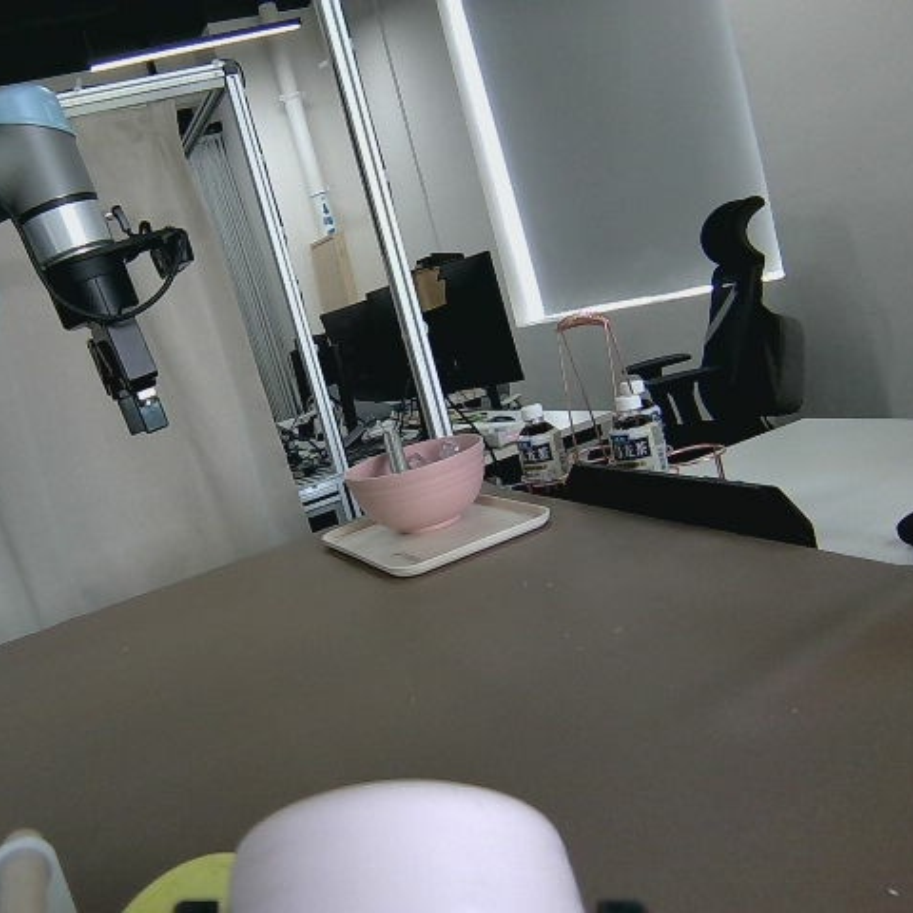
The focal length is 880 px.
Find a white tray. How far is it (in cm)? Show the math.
Location: (491, 522)
Edges: (346, 554), (548, 516)
Size in the image = √((548 - 346)² + (554 - 516)²) = 206 px
Actual size ≈ 26.1 cm
Depth = focal length × actual size / size in the image = 880 × 26.1 / 206 = 111.5 cm
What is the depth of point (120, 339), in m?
0.699
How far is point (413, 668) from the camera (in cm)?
76.0
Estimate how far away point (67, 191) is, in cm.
72.1
